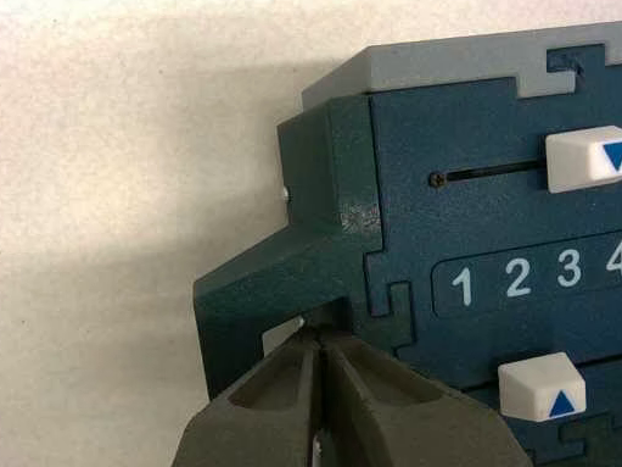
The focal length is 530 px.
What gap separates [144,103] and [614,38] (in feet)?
0.496

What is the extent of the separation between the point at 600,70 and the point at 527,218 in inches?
1.63

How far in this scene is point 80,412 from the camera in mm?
205

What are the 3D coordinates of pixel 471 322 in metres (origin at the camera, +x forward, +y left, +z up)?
(0.139, -0.042, -0.023)

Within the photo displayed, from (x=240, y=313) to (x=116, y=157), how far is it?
0.331 ft

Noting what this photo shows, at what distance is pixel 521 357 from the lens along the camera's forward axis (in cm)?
14.4

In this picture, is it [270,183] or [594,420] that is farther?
[270,183]

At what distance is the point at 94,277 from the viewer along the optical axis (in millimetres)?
201

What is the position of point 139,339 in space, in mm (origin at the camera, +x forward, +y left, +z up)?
(207, 69, -43)

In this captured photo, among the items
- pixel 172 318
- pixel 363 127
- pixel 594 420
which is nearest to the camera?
pixel 363 127

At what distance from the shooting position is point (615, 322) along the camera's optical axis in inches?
5.84

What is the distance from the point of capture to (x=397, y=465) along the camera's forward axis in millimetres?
72

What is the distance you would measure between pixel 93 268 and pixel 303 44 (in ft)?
0.392

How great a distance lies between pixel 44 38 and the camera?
0.618 feet

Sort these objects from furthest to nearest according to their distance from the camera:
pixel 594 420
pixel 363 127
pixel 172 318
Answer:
pixel 172 318 → pixel 594 420 → pixel 363 127

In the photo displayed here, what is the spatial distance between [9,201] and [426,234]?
0.154 meters

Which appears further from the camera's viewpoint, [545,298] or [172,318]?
[172,318]

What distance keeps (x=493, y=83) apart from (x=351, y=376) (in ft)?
0.263

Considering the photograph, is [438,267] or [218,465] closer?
[218,465]

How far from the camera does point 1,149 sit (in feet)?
0.621

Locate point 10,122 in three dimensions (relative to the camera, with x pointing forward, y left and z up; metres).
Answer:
(0.189, 0.111, 0.041)

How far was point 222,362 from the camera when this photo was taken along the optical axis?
0.131 m

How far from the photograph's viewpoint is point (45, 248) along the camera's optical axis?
0.196 meters
